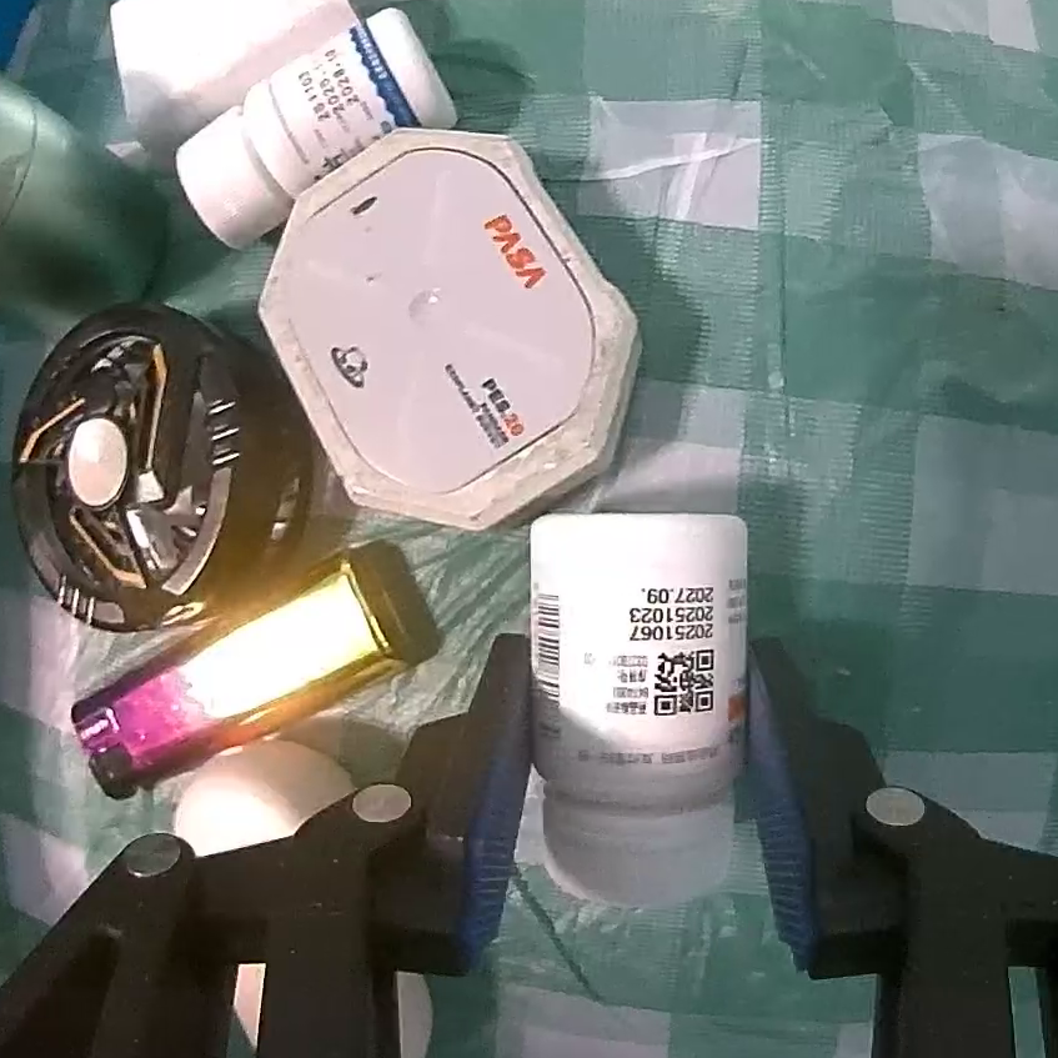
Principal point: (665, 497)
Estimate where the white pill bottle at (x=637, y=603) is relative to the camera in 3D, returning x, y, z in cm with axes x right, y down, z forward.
[0.0, 1.8, 10.0]
